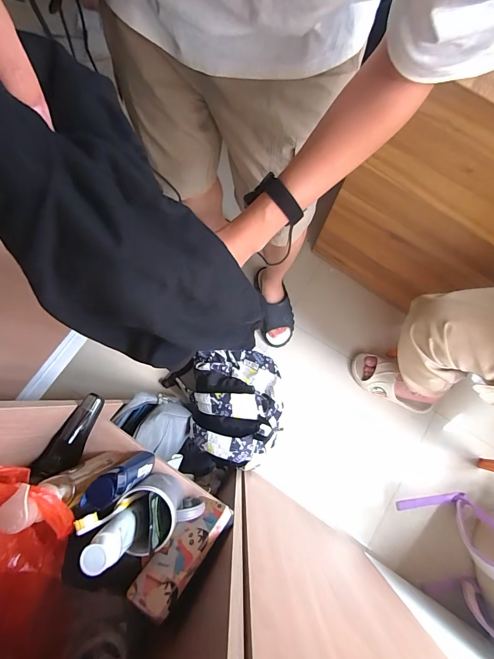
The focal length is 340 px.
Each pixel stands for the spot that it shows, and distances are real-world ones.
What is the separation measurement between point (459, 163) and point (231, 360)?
77.0 cm

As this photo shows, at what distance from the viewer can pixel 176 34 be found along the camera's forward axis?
421mm

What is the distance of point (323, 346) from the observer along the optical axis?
123.6 cm

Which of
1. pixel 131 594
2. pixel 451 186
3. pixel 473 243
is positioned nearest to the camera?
pixel 131 594

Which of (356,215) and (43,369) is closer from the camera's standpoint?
(43,369)

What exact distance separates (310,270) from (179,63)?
89.1cm

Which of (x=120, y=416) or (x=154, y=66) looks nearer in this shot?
(x=154, y=66)

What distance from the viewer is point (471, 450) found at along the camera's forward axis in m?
1.154

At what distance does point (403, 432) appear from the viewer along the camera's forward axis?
1.197 m

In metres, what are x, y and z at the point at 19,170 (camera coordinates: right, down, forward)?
(-0.106, -0.074, 0.157)

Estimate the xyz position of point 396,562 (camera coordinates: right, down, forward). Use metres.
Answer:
(0.496, 0.773, 1.117)

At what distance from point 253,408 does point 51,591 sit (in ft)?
1.837

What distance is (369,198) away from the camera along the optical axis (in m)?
0.859

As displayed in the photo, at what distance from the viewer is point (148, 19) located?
432mm

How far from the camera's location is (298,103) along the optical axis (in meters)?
0.482

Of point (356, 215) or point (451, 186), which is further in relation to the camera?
point (356, 215)

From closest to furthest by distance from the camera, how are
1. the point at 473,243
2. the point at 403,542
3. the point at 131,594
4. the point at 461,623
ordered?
the point at 131,594, the point at 473,243, the point at 461,623, the point at 403,542

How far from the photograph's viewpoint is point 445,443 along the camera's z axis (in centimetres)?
120.0

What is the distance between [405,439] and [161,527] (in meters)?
1.003

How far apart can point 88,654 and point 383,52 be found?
32.23 inches

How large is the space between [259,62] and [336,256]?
2.678 feet

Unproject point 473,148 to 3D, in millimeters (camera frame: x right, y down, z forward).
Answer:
(405, -324, 600)

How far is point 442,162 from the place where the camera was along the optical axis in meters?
0.655
